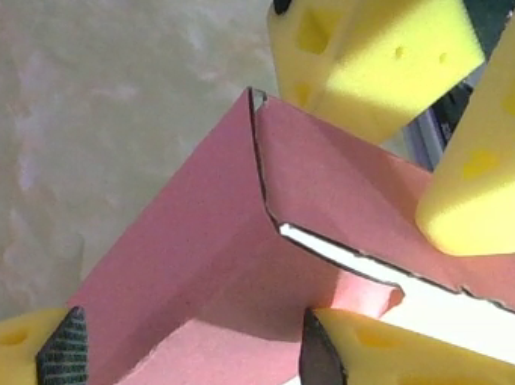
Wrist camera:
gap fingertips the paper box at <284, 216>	24 millimetres
